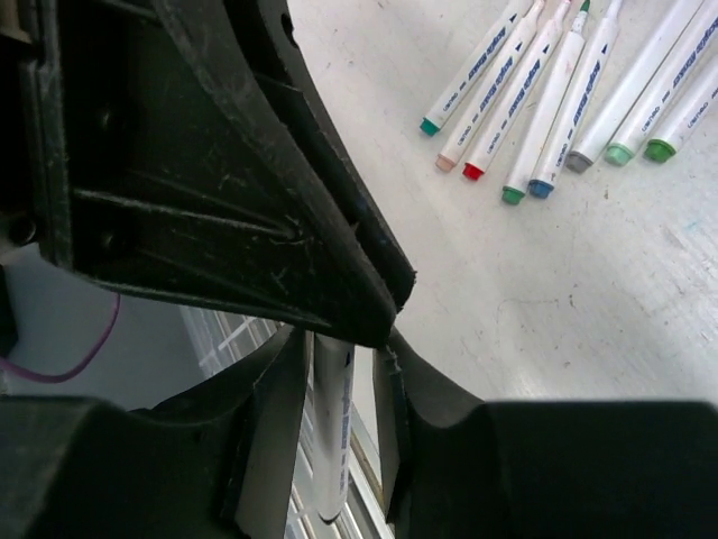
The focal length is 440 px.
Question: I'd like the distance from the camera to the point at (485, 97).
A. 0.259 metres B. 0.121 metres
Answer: A.

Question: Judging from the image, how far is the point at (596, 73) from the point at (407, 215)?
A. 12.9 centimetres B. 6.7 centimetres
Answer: A.

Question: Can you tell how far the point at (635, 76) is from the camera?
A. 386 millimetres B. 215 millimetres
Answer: B.

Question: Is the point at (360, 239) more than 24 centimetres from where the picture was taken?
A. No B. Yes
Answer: A.

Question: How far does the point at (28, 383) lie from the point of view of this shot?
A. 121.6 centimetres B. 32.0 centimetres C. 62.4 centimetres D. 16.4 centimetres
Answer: C.

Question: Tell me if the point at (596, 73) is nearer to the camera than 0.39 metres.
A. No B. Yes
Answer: B.

